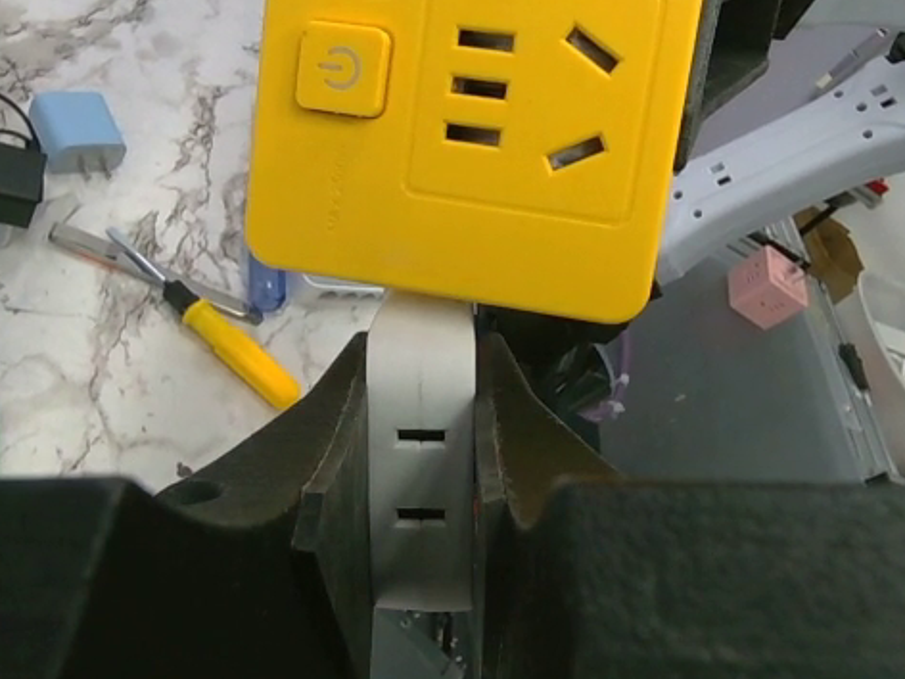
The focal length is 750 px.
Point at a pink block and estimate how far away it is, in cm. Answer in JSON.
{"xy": [767, 284], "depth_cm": 81.7}
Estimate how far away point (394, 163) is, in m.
0.10
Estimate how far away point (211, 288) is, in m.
0.46
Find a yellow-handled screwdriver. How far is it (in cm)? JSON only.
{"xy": [225, 340], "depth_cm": 43.5}
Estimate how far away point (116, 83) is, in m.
0.52
